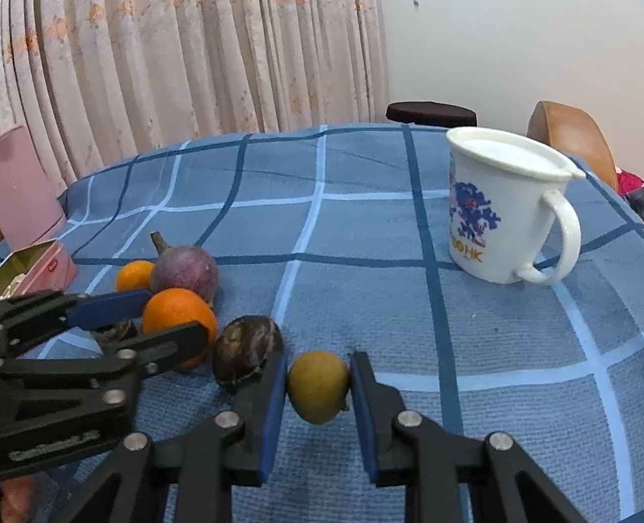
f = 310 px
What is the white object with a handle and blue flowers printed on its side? A lidded mug.
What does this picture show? Black gripper jaws are around a small yellowish fruit on a table with a blue checked cloth, with other fruits, a white mug and pink containers nearby.
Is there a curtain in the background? Yes, a pale patterned curtain hangs at the back.
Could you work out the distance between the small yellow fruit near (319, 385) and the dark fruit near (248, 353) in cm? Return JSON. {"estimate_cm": 5.3}
